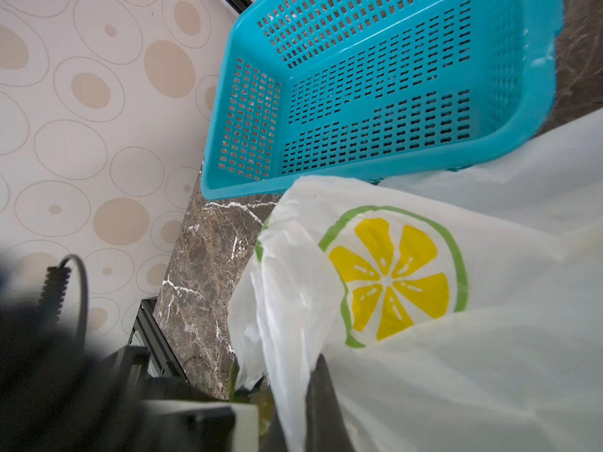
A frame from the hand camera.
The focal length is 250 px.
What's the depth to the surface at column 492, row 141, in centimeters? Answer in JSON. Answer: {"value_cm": 14.0}
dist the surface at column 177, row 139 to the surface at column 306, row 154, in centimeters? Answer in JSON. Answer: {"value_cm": 39.9}
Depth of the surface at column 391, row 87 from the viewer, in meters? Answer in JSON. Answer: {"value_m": 0.303}
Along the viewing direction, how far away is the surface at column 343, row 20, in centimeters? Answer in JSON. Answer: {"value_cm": 33.6}
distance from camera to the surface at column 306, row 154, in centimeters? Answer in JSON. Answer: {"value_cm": 37.5}
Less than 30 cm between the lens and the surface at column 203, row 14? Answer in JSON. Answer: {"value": false}
